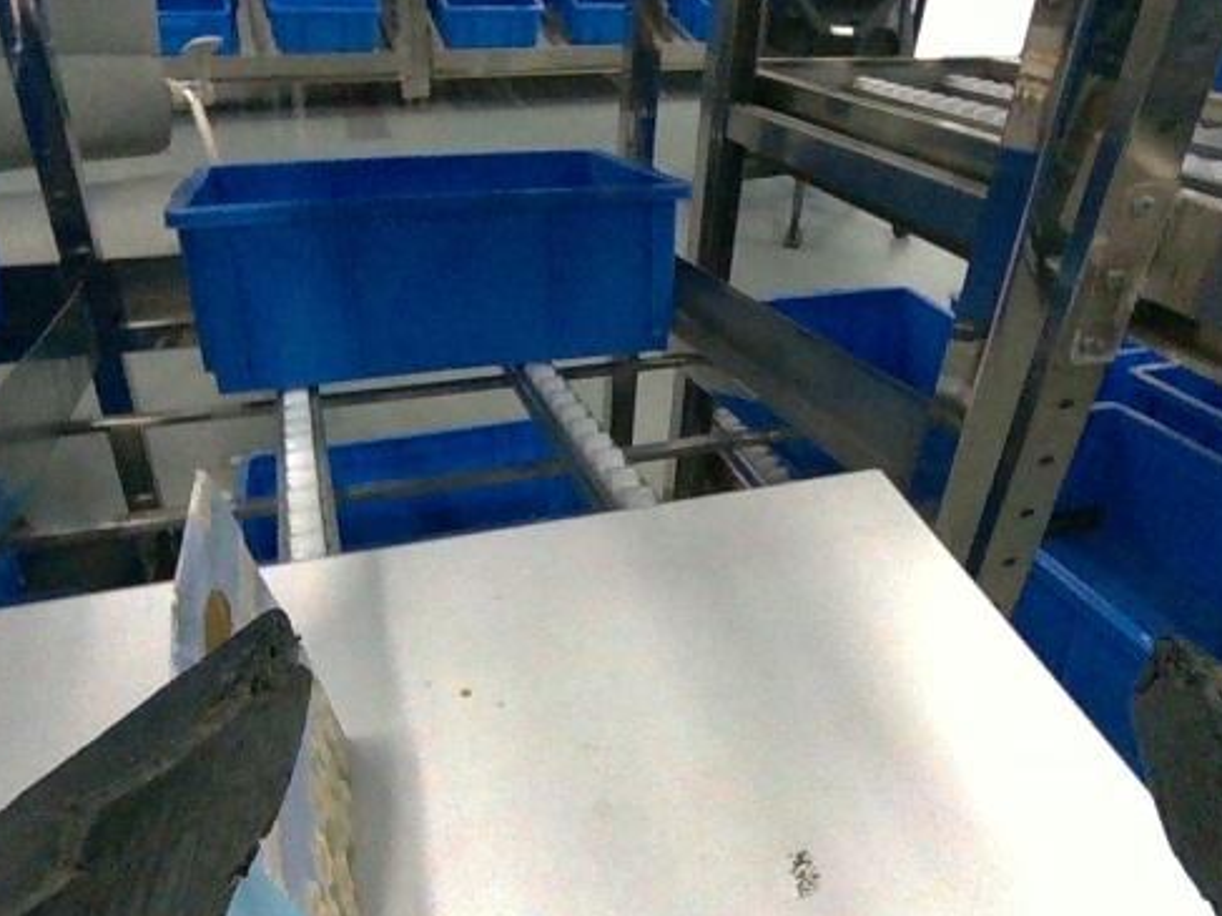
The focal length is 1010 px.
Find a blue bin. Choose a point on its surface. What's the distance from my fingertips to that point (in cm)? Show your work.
Where the fingertips would meet: pixel (722, 649), depth ≈ 10.1 cm
Blue bin: pixel (337, 272), depth ≈ 88.6 cm
Ahead = object depth − fingertip depth = 88.6 − 10.1 = 78.5 cm
Right of the fingertips ≈ -27.0 cm
Down from the fingertips ≈ -15.5 cm
Straight-line distance = √(ahead² + right² + down²) = √(78.5² + (-27.0)² + (-15.5)²) = 84.4 cm
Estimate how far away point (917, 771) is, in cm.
44.6
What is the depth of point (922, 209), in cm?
84.4
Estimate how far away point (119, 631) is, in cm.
48.5
